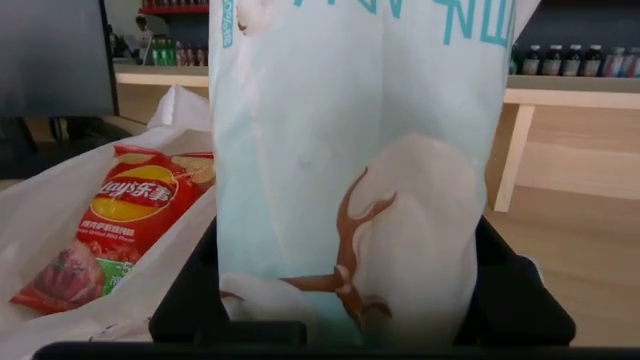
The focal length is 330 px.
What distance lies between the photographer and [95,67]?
0.58 metres

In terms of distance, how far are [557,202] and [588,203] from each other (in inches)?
1.66

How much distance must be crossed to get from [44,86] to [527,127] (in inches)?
30.76

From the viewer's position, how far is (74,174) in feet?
1.22

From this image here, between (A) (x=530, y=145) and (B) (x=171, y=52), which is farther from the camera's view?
(B) (x=171, y=52)

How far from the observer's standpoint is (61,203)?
35.8 cm

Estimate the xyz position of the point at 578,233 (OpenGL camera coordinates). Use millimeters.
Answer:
(331, -70, -420)

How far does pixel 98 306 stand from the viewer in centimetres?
20.8

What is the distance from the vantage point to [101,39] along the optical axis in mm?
568

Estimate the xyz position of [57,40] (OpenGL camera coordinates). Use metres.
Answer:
(-0.456, 0.241, -0.570)

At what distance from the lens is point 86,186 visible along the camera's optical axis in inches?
14.74

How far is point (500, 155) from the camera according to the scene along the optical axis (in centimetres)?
43.9

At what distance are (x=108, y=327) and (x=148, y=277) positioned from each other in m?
0.04

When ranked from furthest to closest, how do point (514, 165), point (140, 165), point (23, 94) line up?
point (23, 94) → point (514, 165) → point (140, 165)

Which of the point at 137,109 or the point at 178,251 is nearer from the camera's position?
the point at 178,251

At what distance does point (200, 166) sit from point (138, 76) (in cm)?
38.1

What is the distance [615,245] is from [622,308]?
4.54 inches

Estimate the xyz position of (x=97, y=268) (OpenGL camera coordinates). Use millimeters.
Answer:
(-184, -74, -270)

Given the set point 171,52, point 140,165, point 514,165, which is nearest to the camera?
point 140,165

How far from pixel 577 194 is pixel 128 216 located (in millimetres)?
602

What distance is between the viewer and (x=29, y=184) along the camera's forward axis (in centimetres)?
34.6

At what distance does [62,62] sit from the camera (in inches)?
22.76

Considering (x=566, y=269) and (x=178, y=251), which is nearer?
(x=178, y=251)
